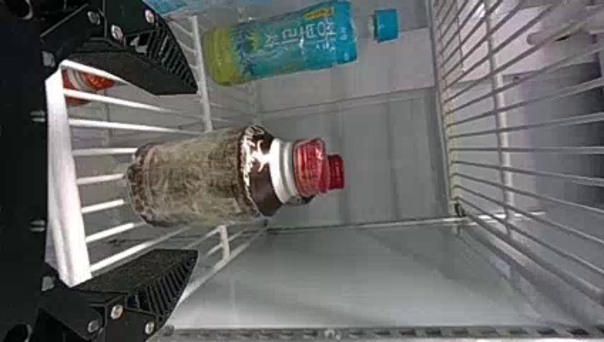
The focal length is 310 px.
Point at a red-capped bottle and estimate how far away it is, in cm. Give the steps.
Location: (218, 178)
Edges: (229, 128), (242, 221)
Span in the image = √((242 − 229)² + (221 − 128)²) = 94 px
Actual span ≈ 6.1 cm
Depth = focal length × actual span ÷ span in the image = 310 × 6.1 ÷ 94 = 20.1 cm
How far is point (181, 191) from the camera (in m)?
0.191
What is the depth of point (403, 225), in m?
0.431
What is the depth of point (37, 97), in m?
0.081
